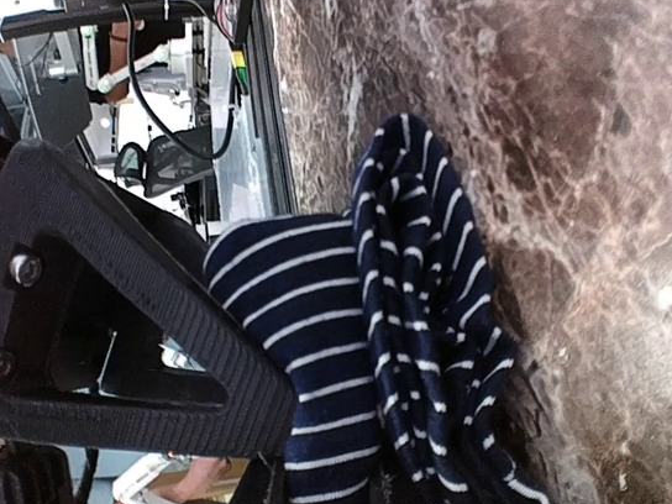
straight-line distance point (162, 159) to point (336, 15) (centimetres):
210.0
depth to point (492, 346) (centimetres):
6.4
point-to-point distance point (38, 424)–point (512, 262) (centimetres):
9.7
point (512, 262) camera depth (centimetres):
6.5
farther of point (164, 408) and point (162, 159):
point (162, 159)
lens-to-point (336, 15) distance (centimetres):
12.1
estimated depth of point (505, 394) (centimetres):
6.8
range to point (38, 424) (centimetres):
6.9
